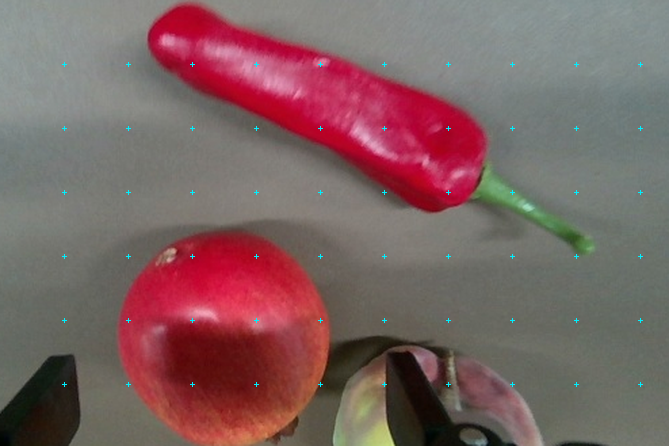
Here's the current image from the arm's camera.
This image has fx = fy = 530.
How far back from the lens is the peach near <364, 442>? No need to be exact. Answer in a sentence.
The peach near <364, 442> appears at a camera distance of 19 cm.
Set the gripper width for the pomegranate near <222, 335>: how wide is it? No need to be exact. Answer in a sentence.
To grasp the pomegranate near <222, 335>, the gripper must open about 7 cm.
